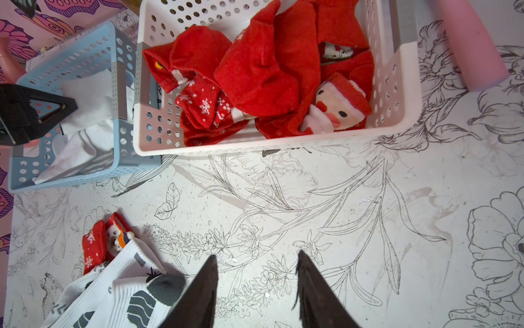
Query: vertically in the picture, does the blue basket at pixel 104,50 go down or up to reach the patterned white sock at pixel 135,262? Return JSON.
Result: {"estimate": "down"}
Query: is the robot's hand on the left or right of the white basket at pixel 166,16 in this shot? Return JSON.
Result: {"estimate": "right"}
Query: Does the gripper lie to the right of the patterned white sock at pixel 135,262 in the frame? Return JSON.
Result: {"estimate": true}
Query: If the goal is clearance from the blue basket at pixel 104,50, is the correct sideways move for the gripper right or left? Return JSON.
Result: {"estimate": "right"}
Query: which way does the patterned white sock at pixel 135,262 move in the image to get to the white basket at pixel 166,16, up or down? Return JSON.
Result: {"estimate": "up"}
